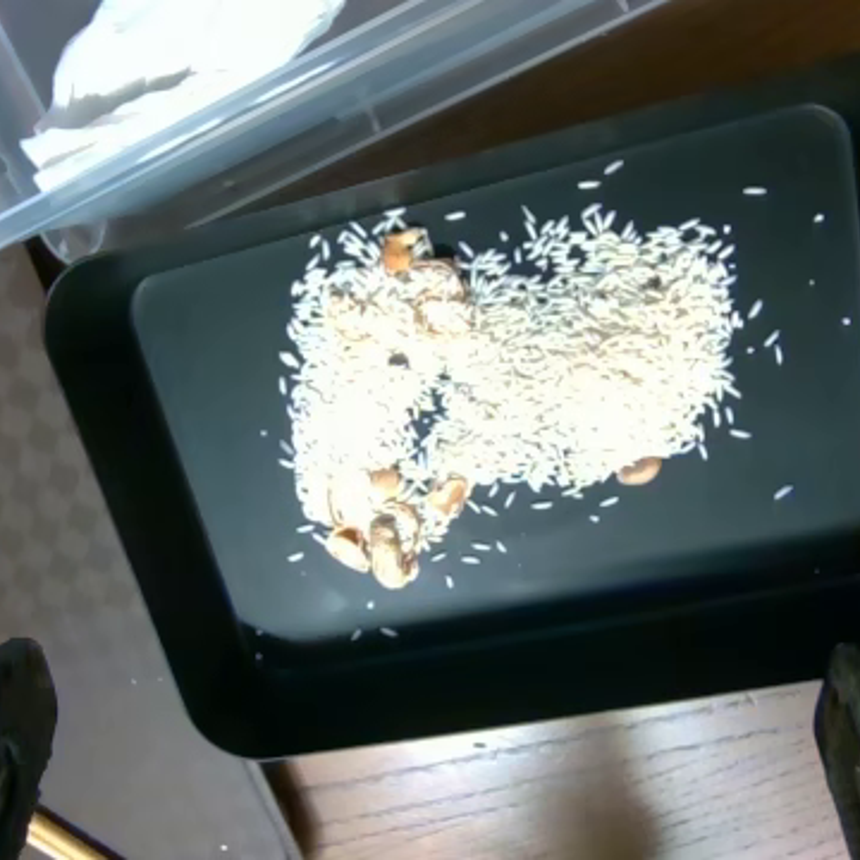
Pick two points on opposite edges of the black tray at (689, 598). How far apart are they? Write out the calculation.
Actual size: about 19.1 cm
Edge pixels: (482, 157), (623, 705)
Apparent size = sqrt((623 - 482)^2 + (705 - 157)^2) = 566 px
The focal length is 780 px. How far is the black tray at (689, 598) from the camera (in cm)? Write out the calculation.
Distance = focal length * actual size / apparent size = 780 * 19.1 / 566 = 26.3 cm
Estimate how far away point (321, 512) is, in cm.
29.4
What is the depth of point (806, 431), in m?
0.268
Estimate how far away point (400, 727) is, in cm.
28.4
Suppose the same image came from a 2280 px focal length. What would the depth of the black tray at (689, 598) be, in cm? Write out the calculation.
Distance = focal length * actual size / apparent size = 2280 * 19.1 / 566 = 76.9 cm
